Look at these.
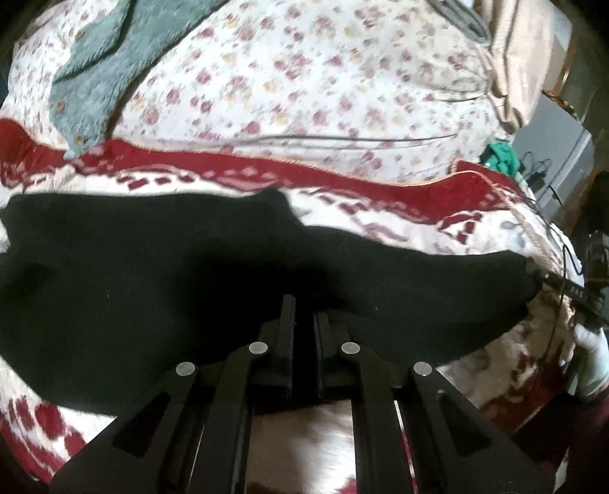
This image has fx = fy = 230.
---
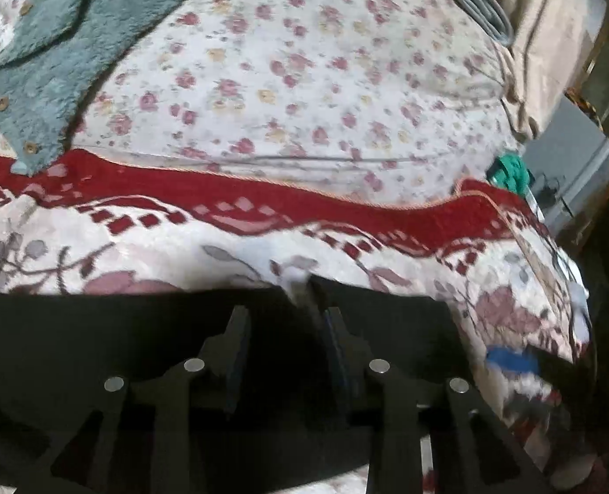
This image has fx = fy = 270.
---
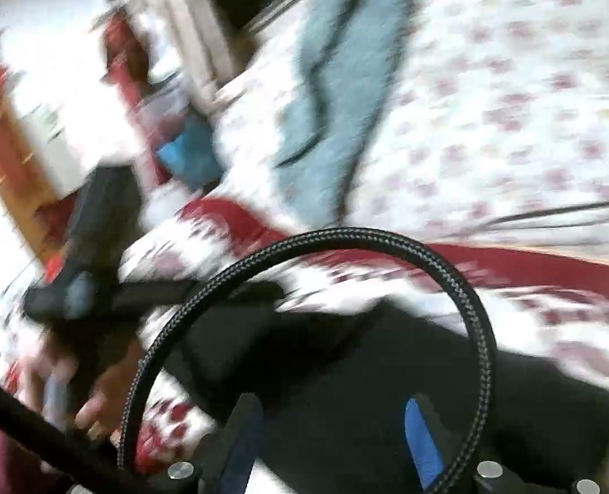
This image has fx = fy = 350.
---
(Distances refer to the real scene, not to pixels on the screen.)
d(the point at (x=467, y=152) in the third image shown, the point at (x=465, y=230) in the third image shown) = 11.1 centimetres
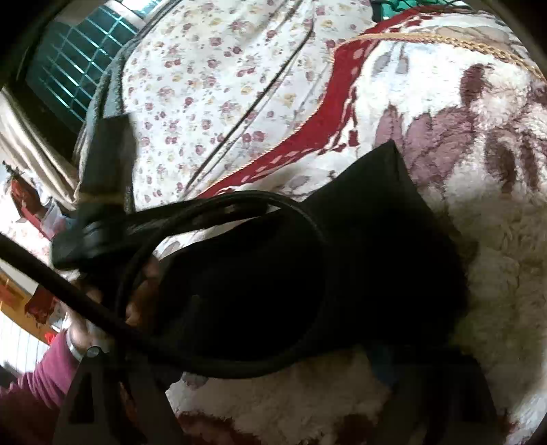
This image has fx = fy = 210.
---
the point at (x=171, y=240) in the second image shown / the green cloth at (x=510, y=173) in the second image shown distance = 77.6 centimetres
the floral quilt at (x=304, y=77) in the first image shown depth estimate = 34.0 centimetres
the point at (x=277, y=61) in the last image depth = 30.1 centimetres
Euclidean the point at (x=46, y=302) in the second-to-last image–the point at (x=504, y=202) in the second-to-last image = 46.6 centimetres
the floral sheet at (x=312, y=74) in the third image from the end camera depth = 36.9 centimetres
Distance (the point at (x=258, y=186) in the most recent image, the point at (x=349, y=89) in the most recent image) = 18.5 centimetres
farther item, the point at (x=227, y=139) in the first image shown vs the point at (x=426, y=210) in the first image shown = the point at (x=426, y=210) in the first image shown
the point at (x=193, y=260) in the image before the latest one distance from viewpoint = 75.2 centimetres
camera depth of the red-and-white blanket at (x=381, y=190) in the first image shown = 42.2 centimetres
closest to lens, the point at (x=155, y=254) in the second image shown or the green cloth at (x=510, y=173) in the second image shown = the point at (x=155, y=254) in the second image shown
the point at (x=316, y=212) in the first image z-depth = 27.3 centimetres
